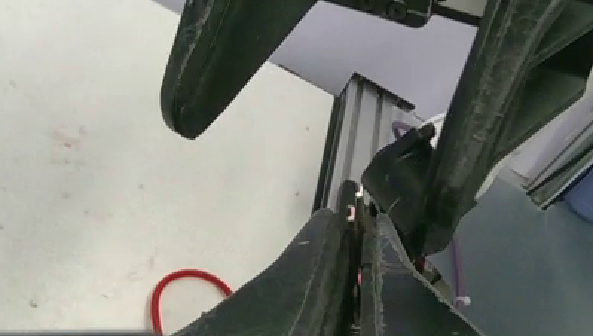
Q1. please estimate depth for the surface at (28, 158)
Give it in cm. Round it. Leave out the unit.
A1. 52

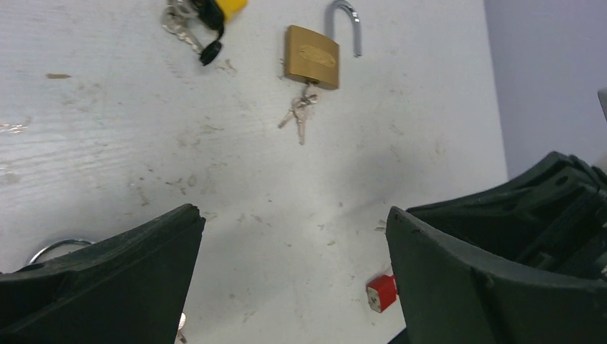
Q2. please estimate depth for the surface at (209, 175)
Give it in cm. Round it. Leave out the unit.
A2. 26

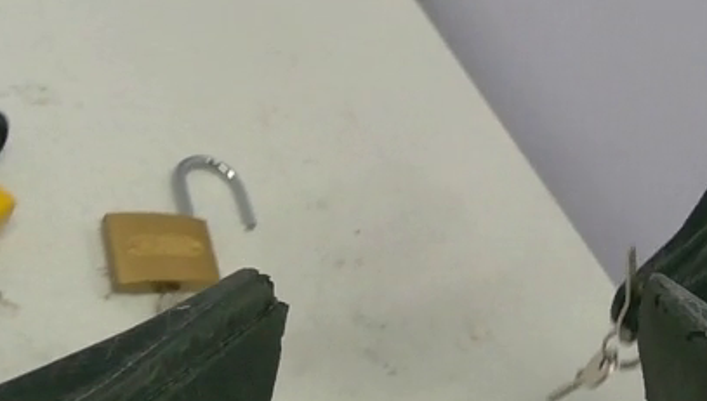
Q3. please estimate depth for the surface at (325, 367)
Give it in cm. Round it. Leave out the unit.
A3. 53

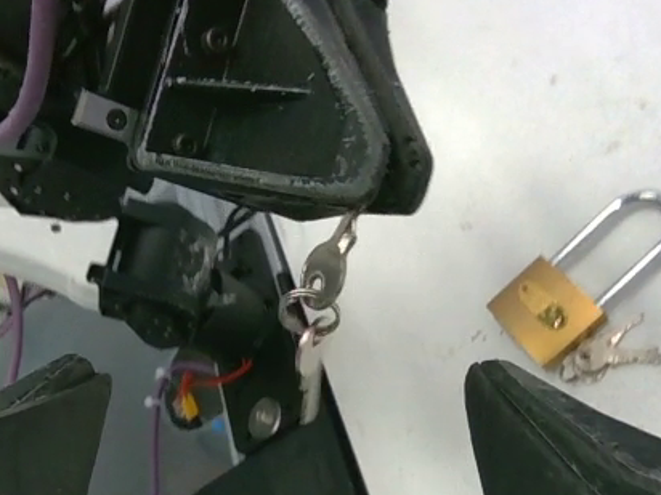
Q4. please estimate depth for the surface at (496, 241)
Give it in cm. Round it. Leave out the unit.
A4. 46

